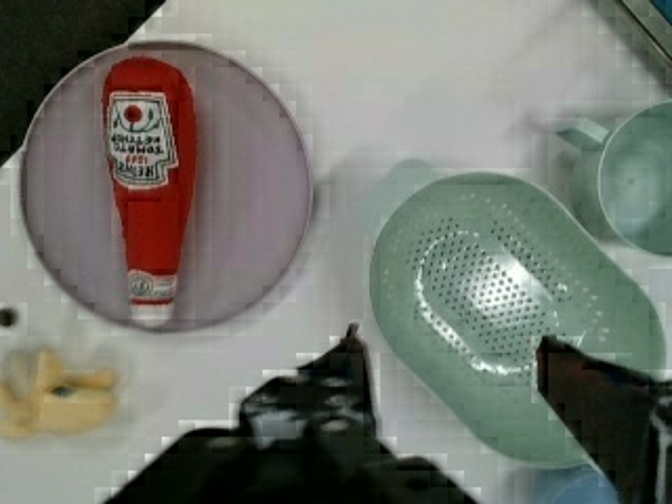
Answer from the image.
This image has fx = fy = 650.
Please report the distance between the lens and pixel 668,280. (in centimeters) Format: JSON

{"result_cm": 59.9}

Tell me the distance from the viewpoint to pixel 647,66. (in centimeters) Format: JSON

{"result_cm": 59.9}

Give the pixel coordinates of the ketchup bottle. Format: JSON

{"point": [150, 179]}

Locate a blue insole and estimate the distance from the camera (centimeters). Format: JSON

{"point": null, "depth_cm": null}

